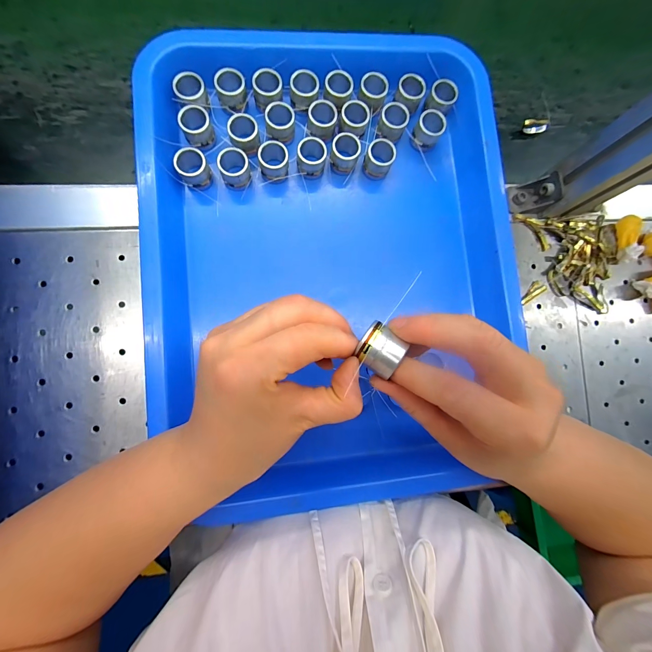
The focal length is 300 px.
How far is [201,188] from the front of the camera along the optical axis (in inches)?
10.27

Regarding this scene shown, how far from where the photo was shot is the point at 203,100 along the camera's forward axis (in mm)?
258

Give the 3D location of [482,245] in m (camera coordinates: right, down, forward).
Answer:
(0.140, -0.072, 0.273)

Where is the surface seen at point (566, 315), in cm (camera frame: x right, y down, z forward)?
(23.7, -1.0, 30.0)

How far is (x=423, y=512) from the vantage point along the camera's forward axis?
8.94 inches

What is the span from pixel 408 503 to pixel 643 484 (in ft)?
0.531

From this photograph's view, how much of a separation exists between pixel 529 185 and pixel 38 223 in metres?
0.443

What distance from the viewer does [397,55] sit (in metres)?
0.269

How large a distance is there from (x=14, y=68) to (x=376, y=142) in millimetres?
324

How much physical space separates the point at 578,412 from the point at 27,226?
0.517 m

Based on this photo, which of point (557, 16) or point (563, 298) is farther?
point (557, 16)

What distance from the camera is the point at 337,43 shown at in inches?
10.35

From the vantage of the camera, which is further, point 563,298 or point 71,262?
point 563,298

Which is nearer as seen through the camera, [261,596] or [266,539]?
[261,596]

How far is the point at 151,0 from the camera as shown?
0.973 ft

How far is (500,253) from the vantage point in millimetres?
259

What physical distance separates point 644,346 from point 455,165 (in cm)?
26.3

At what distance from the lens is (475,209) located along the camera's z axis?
0.911 feet

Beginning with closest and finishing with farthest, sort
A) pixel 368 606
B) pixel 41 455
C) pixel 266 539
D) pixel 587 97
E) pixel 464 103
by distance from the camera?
pixel 368 606
pixel 266 539
pixel 41 455
pixel 464 103
pixel 587 97

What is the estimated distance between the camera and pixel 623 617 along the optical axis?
0.630ft

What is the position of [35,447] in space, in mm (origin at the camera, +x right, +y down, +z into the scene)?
(-225, 94, 236)

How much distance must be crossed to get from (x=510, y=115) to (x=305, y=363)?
36.1 centimetres

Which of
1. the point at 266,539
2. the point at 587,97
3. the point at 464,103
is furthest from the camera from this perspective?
the point at 587,97
